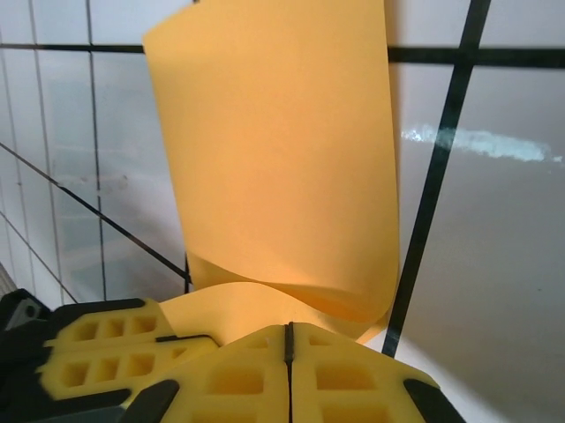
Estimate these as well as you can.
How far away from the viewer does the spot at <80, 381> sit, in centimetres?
~13.4 centimetres

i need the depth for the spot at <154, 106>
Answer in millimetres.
~160 millimetres

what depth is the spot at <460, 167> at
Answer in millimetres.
~79 millimetres

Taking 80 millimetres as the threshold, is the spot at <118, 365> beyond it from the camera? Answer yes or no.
yes

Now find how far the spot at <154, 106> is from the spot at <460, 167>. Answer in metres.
~0.134 metres

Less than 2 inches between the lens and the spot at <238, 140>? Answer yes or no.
no

